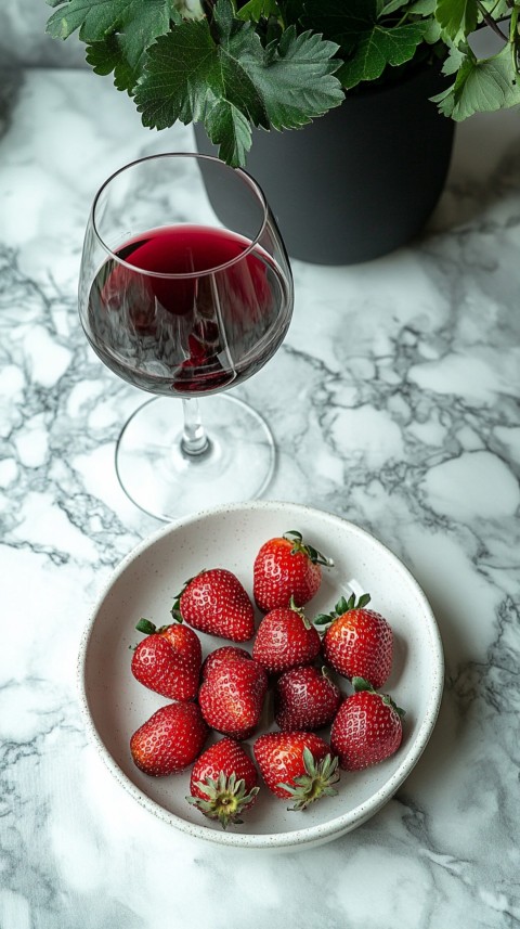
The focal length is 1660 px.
If I'm looking through this camera, how far away is the white ceramic bowl at (238, 554)?
0.816 metres
Could you estimate how far the bowl rim at (304, 831) is from the camera?
0.712 metres
Note to self: check how much farther the surface at (14, 87) is from the camera than the wine glass at (186, 325).
0.277 metres
Can you estimate how far the wine glass at (186, 325) is from the white ceramic bowl at (238, 554)?
0.139 metres
I'm wondering how far the glass base at (194, 473) is from the black plant pot at (355, 172).
0.174 metres
